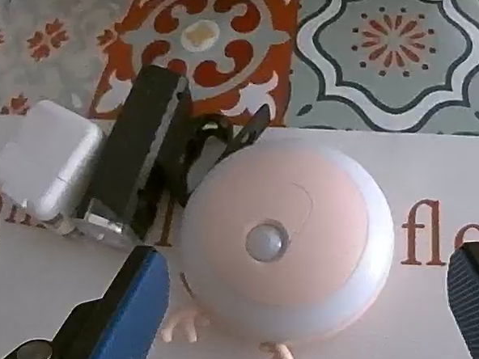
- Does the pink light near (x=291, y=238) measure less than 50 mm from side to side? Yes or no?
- no
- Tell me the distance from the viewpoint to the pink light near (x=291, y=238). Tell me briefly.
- Around 144 mm.
